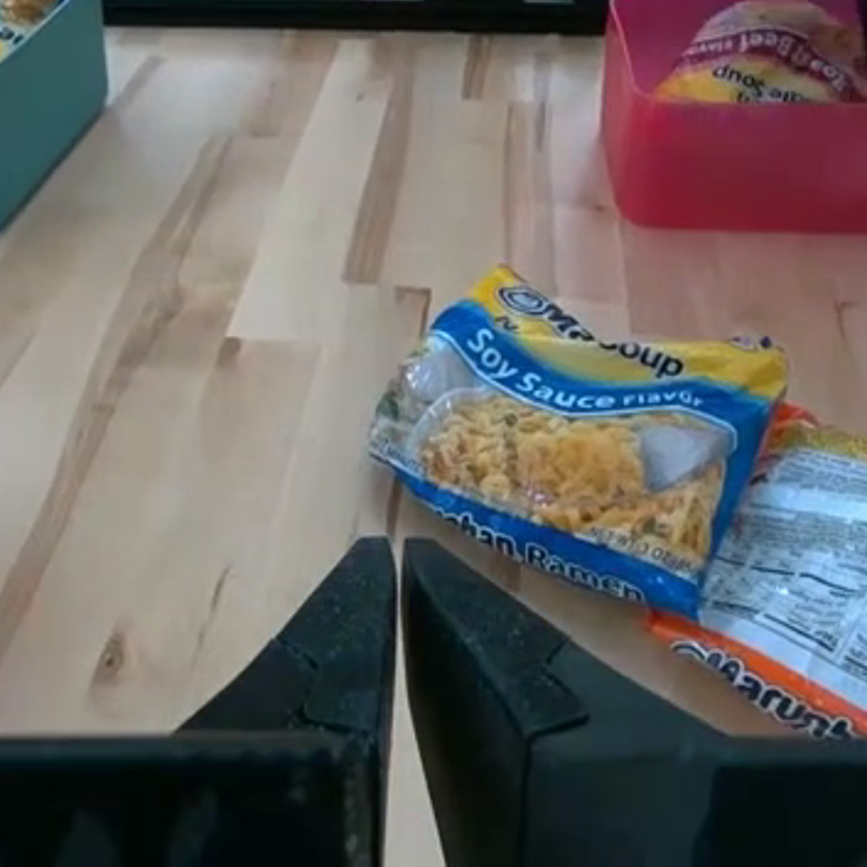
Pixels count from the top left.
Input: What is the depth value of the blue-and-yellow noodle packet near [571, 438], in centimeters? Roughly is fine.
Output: 25
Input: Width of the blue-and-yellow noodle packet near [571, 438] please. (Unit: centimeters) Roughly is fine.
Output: 8
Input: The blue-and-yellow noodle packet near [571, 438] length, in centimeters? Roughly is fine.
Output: 12
